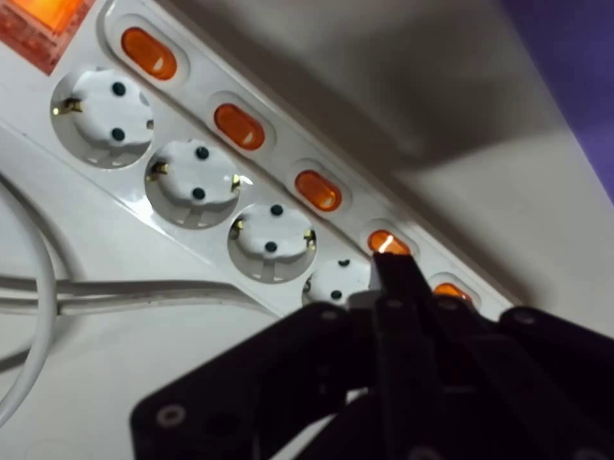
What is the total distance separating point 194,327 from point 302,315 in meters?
0.166

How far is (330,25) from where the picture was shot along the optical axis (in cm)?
20.9

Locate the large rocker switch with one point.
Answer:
[53,9]

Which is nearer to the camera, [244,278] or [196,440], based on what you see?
[196,440]

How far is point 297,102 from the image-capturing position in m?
0.221

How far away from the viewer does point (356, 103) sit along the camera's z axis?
0.222 meters

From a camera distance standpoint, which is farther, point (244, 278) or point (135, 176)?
point (244, 278)

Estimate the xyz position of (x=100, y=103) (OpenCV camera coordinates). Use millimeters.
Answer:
(-86, -53, 197)

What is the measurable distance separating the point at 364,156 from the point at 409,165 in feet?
0.076

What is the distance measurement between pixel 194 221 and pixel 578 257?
0.672 feet

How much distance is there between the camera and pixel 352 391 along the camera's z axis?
0.126 m

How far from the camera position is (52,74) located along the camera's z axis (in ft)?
0.582

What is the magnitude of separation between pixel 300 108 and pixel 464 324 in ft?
0.456

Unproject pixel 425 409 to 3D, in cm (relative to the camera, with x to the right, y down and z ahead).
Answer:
(2.0, 3.0, 7.9)

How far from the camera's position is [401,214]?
0.207m

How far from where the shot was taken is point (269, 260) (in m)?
0.225

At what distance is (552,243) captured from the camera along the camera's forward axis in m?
0.252
